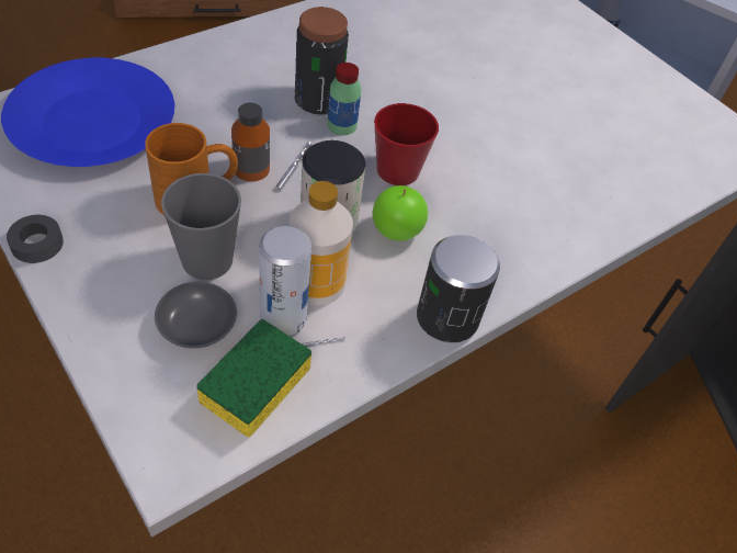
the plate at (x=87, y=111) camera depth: 104.6 centimetres
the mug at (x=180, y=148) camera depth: 94.5 centimetres
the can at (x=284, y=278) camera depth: 76.7 centimetres
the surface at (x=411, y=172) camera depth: 100.4 centimetres
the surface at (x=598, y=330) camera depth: 179.1 centimetres
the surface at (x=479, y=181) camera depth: 104.4 centimetres
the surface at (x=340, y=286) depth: 88.1 centimetres
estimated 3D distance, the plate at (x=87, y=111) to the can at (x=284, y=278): 47.4 centimetres
